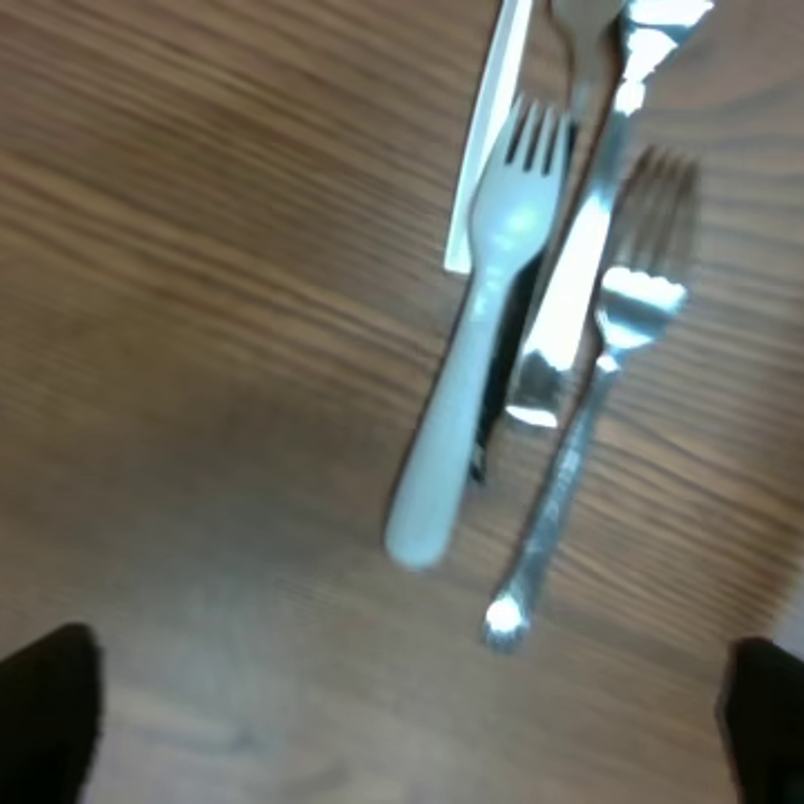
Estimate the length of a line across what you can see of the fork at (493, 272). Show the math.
Physical span ≈ 15.9 cm
Endpoints: (399, 562), (547, 108)
Span in pixels = sqrt((547 - 399)^2 + (562 - 108)^2) = 478 px
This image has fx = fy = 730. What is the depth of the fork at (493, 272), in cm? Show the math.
Depth = focal length * physical span / span in pixels = 730 * 15.9 / 478 = 24.3 cm
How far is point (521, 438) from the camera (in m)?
0.252
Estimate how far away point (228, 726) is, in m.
0.267
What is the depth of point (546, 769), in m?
0.276
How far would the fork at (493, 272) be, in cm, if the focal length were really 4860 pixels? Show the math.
Depth = focal length * physical span / span in pixels = 4860 * 15.9 / 478 = 161.7 cm
